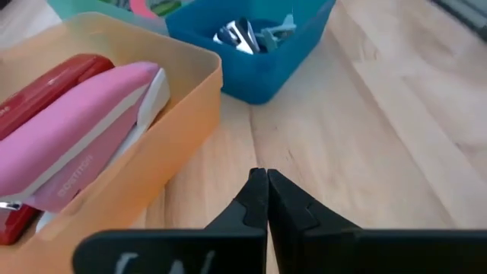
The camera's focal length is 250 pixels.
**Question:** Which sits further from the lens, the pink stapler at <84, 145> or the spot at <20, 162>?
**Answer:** pink stapler at <84, 145>

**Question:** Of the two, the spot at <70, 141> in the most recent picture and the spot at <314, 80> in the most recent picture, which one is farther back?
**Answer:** spot at <314, 80> in the most recent picture

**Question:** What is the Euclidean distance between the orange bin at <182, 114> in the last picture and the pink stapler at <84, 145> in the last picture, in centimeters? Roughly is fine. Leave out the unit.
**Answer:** 7

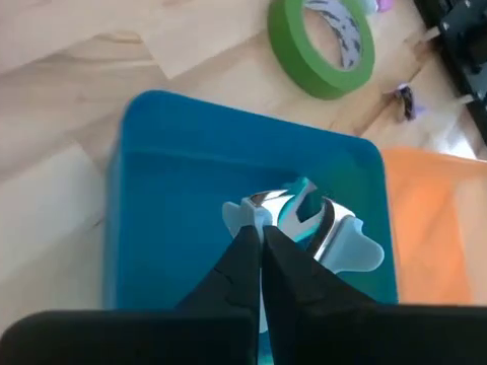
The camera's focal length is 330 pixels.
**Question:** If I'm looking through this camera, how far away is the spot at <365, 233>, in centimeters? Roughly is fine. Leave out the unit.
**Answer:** 25

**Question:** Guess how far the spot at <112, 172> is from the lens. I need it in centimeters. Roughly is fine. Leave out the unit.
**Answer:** 17

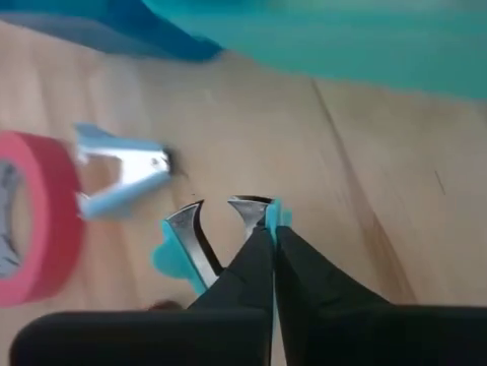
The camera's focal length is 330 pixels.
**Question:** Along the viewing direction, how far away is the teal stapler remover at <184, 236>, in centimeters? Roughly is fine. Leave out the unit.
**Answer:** 13

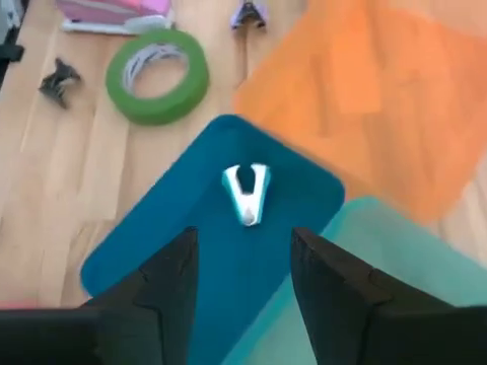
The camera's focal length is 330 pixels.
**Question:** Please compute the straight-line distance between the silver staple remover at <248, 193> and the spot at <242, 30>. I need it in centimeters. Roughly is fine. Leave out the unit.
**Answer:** 22

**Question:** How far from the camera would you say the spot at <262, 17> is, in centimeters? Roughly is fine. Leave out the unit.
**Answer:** 39

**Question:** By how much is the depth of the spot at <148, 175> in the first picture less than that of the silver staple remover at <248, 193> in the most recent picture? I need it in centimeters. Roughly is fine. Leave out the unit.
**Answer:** 13

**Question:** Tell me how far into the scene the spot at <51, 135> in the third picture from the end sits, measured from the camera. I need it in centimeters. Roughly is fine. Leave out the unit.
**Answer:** 18

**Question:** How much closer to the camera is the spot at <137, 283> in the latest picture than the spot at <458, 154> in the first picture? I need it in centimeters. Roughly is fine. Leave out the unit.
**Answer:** 15

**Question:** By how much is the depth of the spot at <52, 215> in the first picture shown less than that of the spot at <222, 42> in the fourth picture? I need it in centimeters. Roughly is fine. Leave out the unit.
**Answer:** 24

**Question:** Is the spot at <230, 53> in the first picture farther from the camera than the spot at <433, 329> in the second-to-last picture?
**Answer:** yes

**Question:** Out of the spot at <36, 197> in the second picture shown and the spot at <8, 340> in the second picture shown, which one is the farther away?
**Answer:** spot at <36, 197> in the second picture shown

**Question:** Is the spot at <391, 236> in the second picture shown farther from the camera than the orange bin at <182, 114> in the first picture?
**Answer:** yes

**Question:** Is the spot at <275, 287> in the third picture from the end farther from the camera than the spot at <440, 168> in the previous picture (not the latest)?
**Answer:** no

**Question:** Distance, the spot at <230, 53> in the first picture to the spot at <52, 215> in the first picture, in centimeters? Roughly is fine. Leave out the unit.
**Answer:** 18

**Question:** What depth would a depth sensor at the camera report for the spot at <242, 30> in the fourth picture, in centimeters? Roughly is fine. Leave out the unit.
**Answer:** 41

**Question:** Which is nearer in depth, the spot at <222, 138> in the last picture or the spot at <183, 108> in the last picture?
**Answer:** spot at <222, 138> in the last picture

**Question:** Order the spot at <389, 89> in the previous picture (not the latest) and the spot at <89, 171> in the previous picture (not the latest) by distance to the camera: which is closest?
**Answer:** spot at <389, 89> in the previous picture (not the latest)

